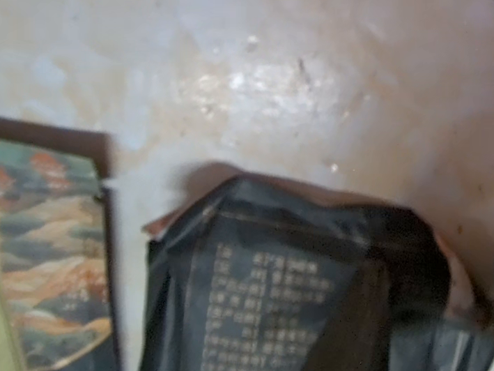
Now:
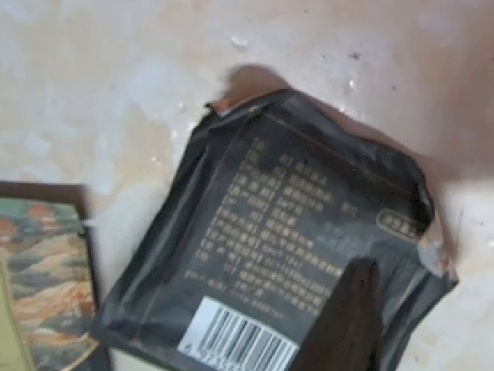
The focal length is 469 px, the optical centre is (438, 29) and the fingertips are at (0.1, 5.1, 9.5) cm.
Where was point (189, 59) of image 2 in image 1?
out of view
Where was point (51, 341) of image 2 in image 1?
[47, 326]
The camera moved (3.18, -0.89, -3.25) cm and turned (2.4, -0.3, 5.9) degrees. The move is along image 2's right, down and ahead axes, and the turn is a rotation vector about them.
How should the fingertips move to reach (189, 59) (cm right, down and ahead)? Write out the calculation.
In image 1: out of view, so can't triangulate
Depth by eye: about 11.6 cm
Right of the camera = (x - centre x) * depth / focal length = (189 - 438) * 11.6 / 469 = -6.2 cm
Down from the camera = (y - centre y) * depth / focal length = (59 - 29) * 11.6 / 469 = 0.7 cm
Offset = (right, down, depth) - fingertips = (-6.2, 0.7, 11.6) - (0.1, 5.1, 9.5) = (-6.3, -4.4, 2.1) cm
If I closed now, would that point be between the fingertips? no
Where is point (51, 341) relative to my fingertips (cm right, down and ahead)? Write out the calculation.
In image 1: (47, 326)
Lens distortion: small, but non-square pixels can throw off triangulation
Depth by eye: about 13.3 cm
Right of the camera: about -11.0 cm
Down from the camera: about 8.3 cm
Offset = (right, down, depth) - fingertips = (-11.0, 8.3, 13.3) - (0.1, 5.1, 9.5) = (-11.1, 3.2, 3.8) cm
If I closed now, would that point be between the fingertips? no
